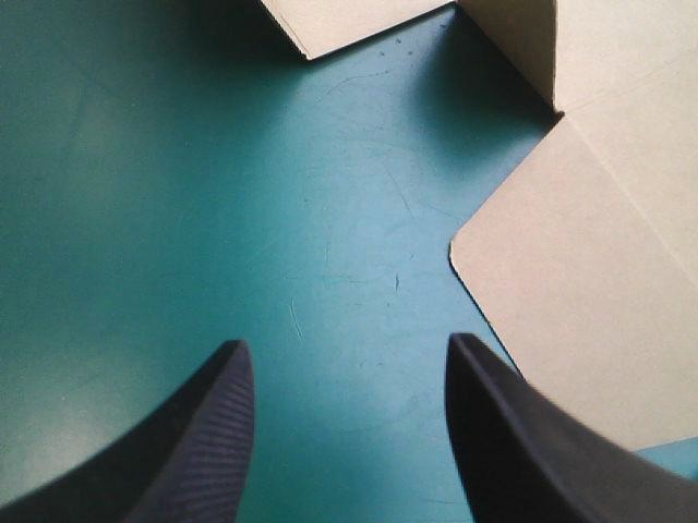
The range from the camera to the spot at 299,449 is 0.24m.
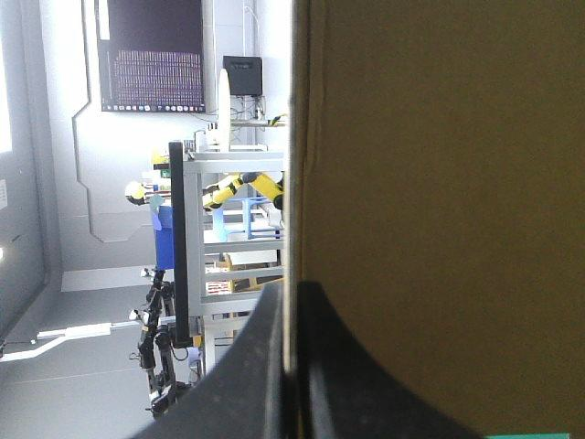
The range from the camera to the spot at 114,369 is 3.44m.
